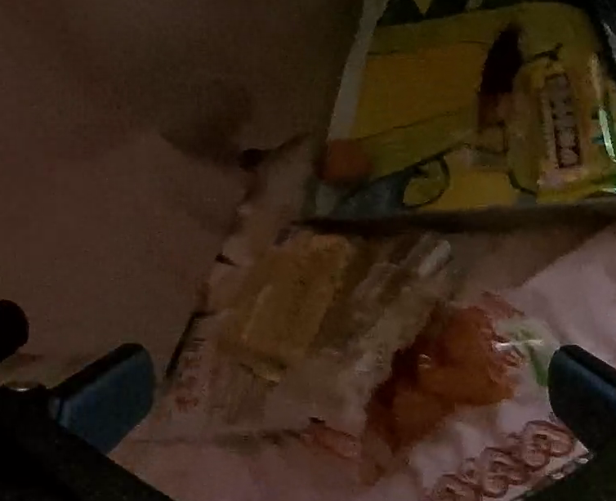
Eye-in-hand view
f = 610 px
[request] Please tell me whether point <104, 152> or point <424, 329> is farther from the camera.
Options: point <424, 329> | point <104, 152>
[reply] point <104, 152>
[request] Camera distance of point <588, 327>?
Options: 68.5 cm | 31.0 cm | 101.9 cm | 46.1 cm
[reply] 31.0 cm
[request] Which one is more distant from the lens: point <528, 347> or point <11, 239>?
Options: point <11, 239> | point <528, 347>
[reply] point <11, 239>
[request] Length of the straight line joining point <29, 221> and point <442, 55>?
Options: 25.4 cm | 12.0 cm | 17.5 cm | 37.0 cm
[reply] 37.0 cm
